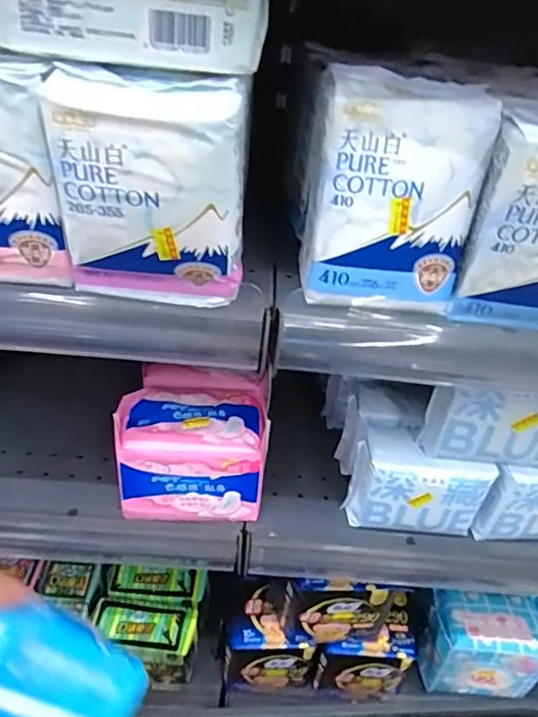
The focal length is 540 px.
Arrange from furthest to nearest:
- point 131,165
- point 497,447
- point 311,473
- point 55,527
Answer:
point 311,473
point 55,527
point 497,447
point 131,165

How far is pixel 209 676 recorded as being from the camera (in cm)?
68.0

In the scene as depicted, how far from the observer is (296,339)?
0.336 metres

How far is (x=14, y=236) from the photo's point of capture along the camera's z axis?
0.317 metres

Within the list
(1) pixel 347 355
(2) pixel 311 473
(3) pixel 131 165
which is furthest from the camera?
(2) pixel 311 473

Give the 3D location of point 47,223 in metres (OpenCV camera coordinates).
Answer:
(-0.130, -0.079, 0.313)

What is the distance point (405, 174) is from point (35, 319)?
0.243 m

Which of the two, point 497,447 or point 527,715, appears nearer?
point 497,447

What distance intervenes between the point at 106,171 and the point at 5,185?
67mm

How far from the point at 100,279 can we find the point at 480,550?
15.99 inches

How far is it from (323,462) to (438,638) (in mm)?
291

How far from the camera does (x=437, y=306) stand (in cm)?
34.7

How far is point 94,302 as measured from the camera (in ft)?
1.118

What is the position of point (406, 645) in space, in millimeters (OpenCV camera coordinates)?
(163, 340, 635)

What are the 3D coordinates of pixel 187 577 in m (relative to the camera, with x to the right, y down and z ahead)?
(-0.104, 0.281, 0.688)

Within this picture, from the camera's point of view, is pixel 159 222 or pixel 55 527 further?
pixel 55 527

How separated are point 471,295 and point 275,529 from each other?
10.76 inches

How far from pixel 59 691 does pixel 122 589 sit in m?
0.387

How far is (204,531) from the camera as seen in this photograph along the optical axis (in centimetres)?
48.7

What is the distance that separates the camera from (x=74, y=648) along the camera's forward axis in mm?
306

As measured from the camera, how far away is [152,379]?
0.515 meters

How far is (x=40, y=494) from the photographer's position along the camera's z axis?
49.7 cm

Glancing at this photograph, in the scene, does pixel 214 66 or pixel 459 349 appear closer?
pixel 214 66
